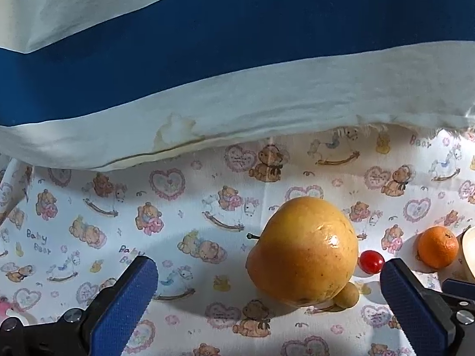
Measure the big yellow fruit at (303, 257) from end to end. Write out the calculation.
Actual size ~ 7.9 cm
Edge pixels: (278, 300), (335, 206)
Size in the image = sqrt((335 - 278)**2 + (300 - 206)**2) = 110 px
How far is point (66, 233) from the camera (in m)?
0.230
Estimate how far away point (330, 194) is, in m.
0.251
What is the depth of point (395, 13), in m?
0.115
